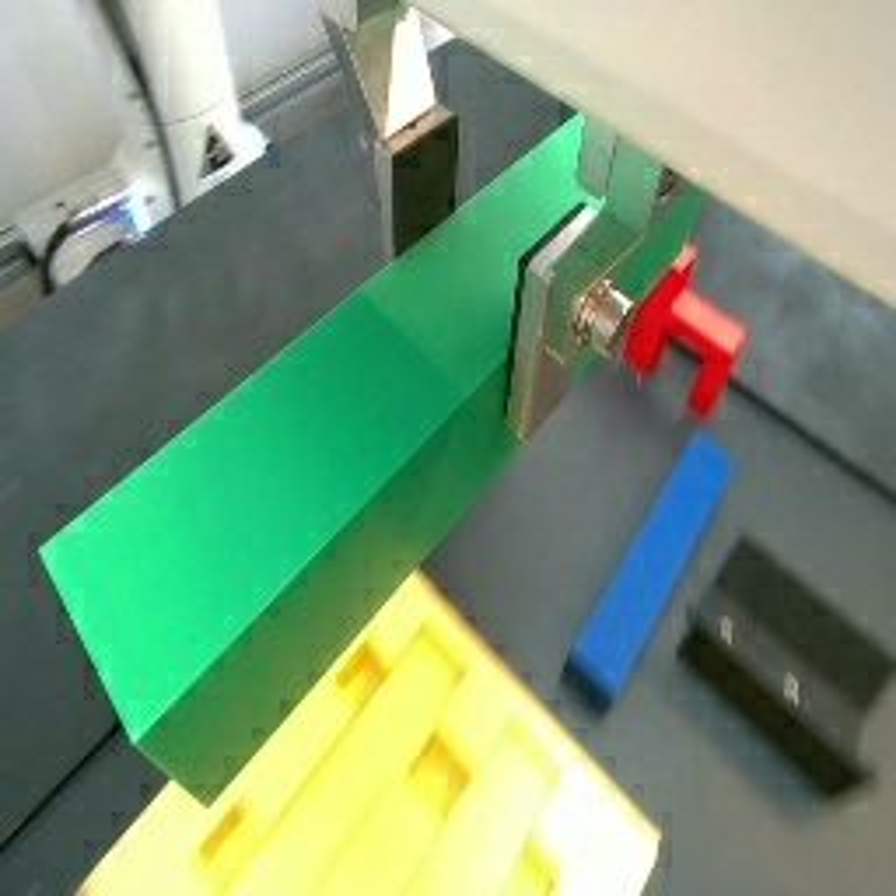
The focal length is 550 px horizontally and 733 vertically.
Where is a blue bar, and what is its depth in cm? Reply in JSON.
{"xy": [624, 621], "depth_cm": 38.6}
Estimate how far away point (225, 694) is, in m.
0.111
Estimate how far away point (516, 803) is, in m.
0.325
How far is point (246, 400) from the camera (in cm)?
13.2
